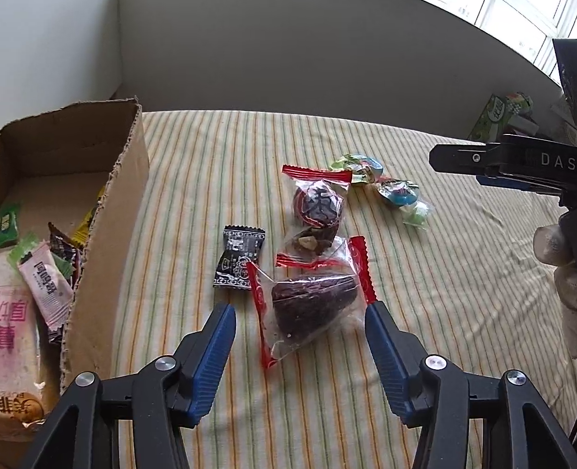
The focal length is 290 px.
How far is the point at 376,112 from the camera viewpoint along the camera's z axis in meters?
0.758

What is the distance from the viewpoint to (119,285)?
0.151 m

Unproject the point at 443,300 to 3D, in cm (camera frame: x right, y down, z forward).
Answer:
(11.5, 4.9, 18.8)

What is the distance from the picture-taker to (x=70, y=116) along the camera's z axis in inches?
6.62

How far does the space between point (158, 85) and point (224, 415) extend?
736mm

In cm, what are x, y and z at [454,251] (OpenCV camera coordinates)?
(14.4, 1.5, 22.2)

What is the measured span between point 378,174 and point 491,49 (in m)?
0.807

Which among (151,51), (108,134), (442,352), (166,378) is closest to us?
(166,378)

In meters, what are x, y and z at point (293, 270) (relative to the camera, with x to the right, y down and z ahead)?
(0.003, 0.023, 0.182)

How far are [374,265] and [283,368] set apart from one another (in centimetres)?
9.8

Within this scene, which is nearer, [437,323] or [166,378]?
[166,378]

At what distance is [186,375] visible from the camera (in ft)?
0.228

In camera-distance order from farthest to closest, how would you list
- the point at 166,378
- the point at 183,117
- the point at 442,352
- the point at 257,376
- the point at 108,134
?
the point at 183,117 → the point at 108,134 → the point at 442,352 → the point at 257,376 → the point at 166,378

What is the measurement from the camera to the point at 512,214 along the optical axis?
0.907ft

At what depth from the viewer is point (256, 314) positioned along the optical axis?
0.163 meters

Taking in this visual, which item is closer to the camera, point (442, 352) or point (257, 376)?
point (257, 376)

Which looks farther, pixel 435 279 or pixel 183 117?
pixel 183 117

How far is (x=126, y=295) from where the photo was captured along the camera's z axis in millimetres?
154

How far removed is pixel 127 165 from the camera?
0.483 ft

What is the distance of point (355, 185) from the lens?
0.247 metres

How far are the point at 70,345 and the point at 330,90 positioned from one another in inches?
30.24

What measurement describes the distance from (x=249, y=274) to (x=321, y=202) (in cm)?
6.9

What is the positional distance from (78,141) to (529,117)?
1.171m
